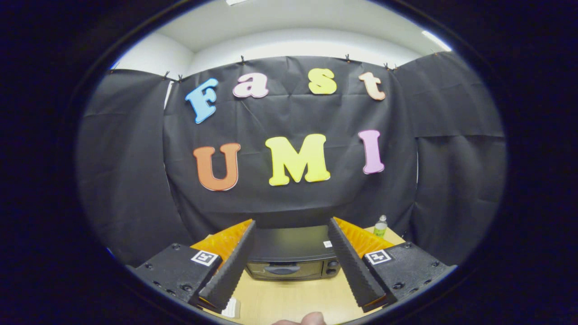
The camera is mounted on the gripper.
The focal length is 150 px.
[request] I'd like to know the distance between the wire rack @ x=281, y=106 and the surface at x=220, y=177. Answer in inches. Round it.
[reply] no wire rack visible
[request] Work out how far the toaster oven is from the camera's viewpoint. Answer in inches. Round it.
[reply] 15 inches
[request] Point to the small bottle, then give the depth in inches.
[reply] x=380, y=227, 22 inches
